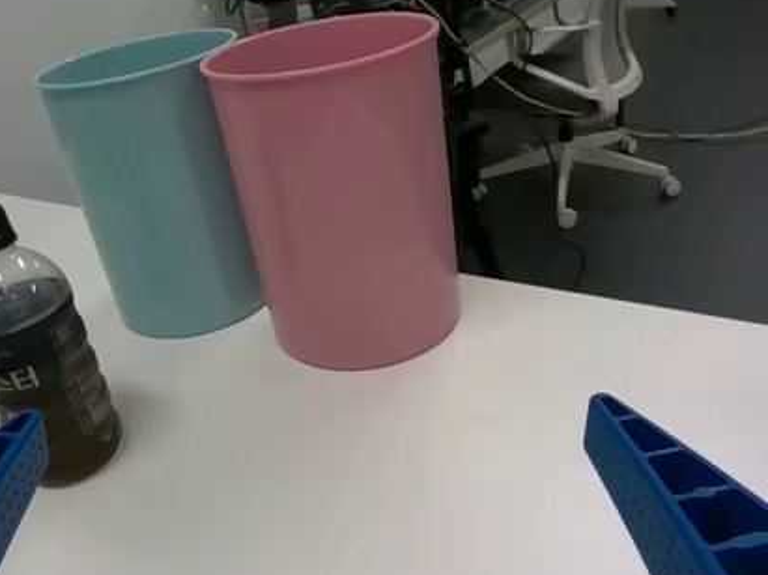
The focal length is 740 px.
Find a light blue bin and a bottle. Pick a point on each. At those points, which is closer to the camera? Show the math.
Light blue bin: pixel (152, 180), depth ≈ 54.8 cm
Bottle: pixel (32, 348), depth ≈ 42.8 cm
Depths: 42.8 < 54.8
Closer: bottle
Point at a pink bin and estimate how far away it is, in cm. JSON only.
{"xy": [346, 183], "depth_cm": 46.3}
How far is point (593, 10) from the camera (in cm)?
216.4
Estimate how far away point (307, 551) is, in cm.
39.3
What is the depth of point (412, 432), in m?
0.461
